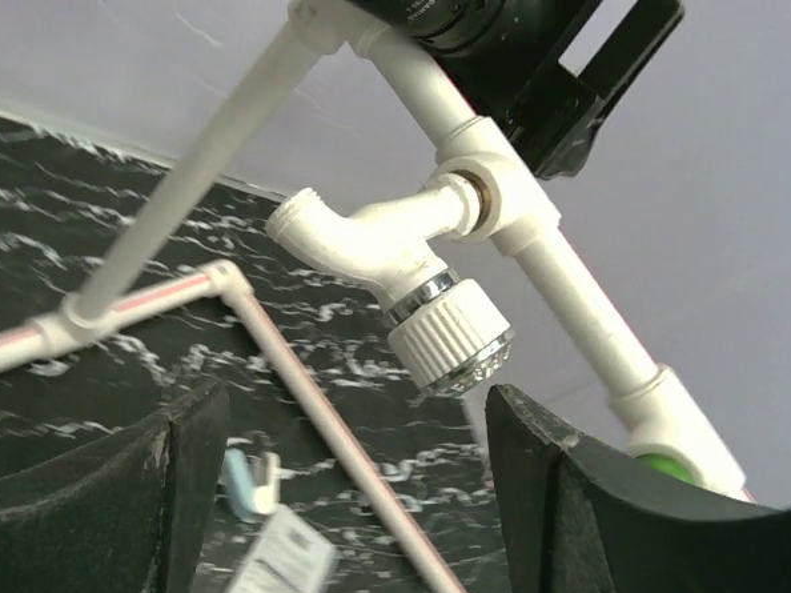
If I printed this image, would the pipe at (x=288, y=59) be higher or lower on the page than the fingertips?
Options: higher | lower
higher
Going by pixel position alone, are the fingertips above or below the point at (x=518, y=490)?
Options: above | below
above
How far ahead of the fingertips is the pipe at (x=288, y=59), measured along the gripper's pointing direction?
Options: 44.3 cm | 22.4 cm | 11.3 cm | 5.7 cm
22.4 cm
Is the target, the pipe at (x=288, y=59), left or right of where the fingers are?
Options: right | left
left
